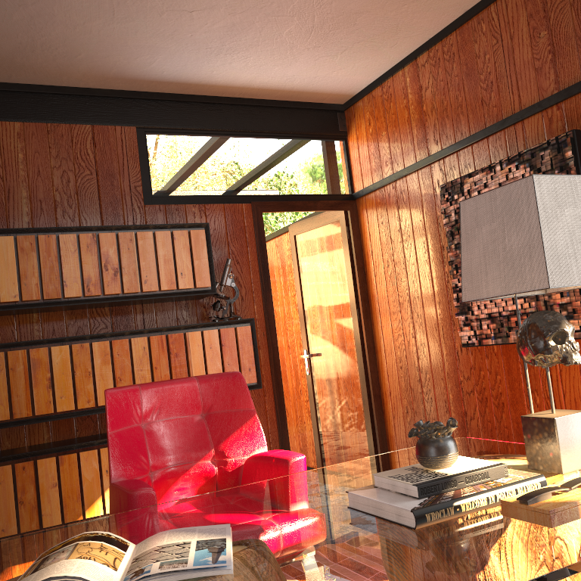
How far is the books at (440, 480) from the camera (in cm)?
158.3
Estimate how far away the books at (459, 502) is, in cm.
156.4
